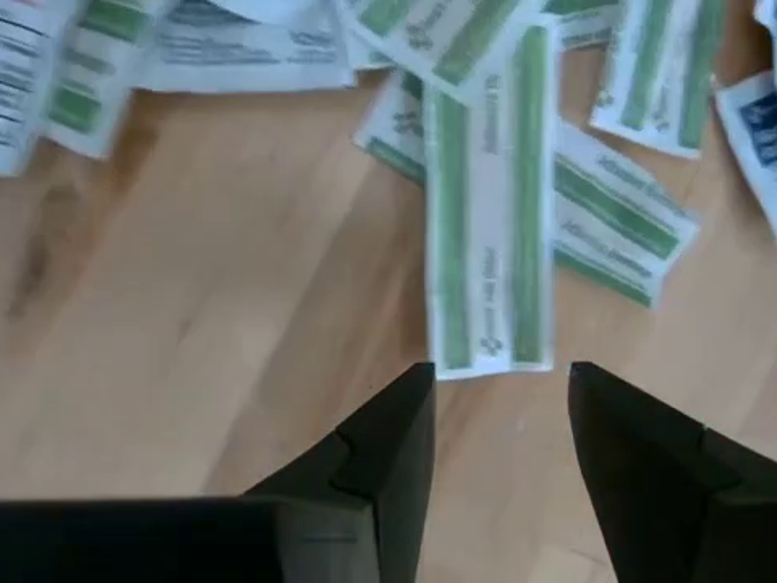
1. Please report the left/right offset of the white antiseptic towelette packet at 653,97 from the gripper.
right: 0.042 meters
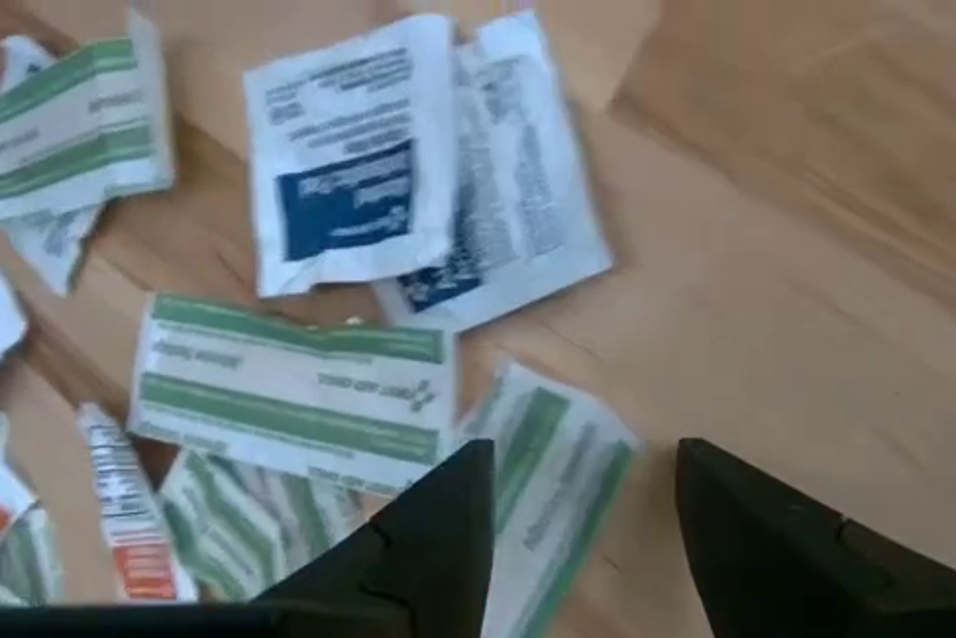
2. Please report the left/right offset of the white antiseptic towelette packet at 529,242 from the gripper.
left: 0.011 meters
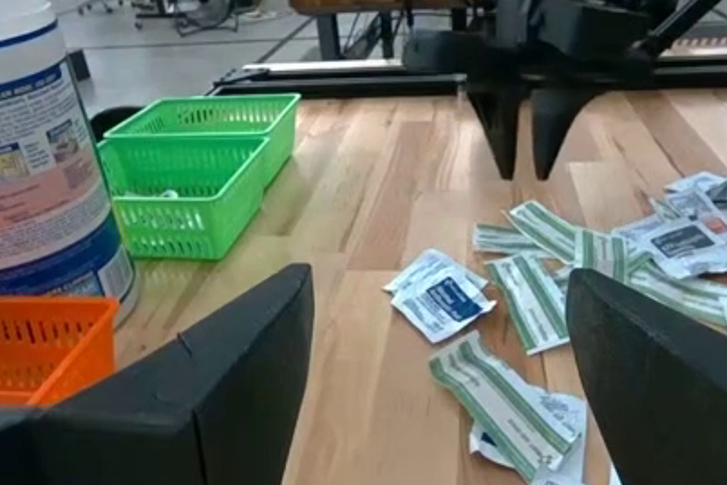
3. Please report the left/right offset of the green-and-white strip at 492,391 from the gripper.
right: 0.038 meters
